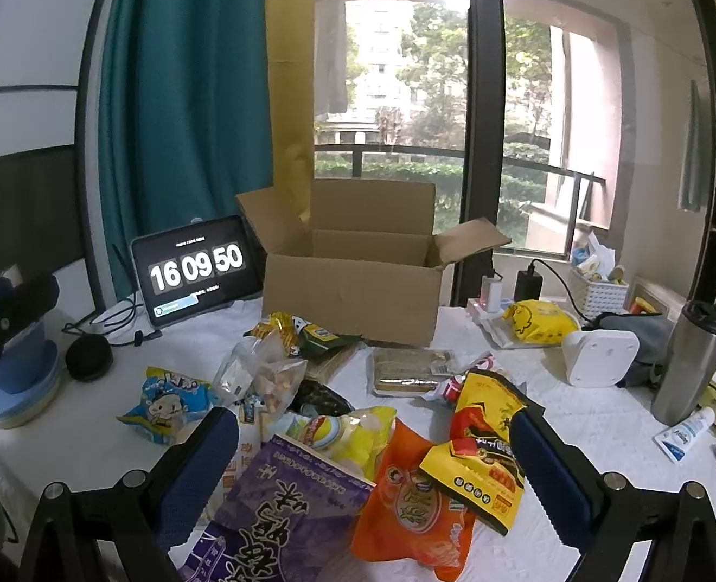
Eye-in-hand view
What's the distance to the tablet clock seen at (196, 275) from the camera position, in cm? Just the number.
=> 59.2
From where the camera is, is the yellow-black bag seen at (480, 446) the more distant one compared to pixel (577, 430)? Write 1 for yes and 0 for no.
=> 0
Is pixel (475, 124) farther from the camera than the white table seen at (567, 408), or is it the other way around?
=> pixel (475, 124)
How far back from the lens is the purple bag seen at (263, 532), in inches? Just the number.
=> 7.3
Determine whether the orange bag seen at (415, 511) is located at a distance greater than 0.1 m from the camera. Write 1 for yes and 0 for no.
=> 1
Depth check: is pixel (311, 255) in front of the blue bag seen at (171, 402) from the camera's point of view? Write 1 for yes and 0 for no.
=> 0
